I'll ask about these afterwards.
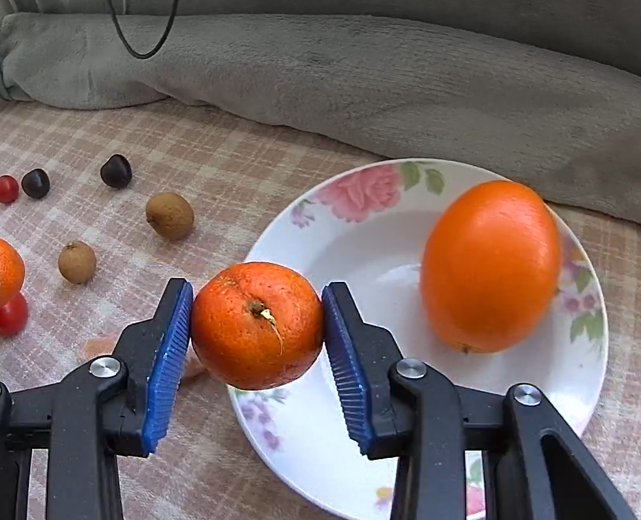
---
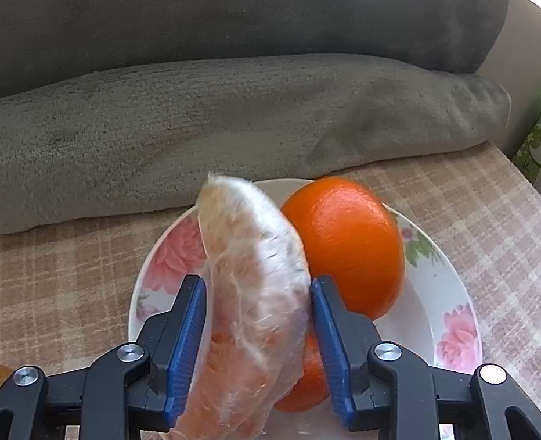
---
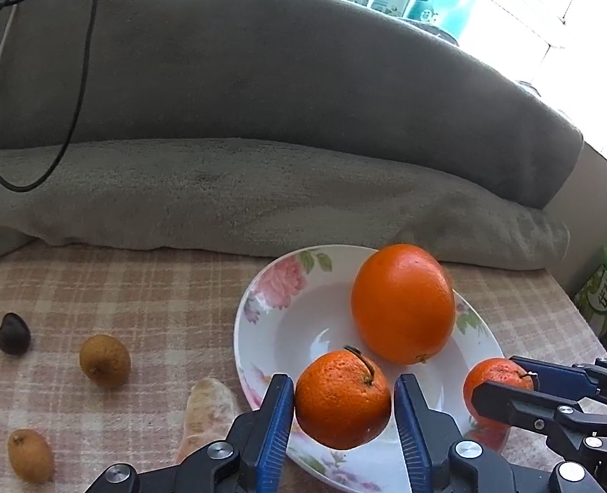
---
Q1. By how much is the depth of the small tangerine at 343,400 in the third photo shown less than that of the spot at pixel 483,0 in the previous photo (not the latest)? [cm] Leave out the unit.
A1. 15.6

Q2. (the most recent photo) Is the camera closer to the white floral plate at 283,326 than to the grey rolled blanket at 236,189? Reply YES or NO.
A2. YES

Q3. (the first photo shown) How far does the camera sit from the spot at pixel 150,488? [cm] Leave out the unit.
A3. 16.3

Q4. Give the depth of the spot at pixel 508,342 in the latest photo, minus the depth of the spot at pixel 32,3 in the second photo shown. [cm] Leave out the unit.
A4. 14.2

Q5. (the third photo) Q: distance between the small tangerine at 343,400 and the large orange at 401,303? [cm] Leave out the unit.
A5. 9.6

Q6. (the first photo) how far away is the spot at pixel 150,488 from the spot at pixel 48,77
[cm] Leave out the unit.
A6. 37.8

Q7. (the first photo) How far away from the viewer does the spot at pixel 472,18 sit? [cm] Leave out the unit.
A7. 20.1

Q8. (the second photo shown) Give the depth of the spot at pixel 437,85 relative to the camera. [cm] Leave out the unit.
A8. 29.2

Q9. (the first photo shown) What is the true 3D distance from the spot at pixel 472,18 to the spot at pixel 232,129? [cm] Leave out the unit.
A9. 18.9

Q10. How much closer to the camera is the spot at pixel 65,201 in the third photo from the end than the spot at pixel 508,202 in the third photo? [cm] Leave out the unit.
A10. 9.4

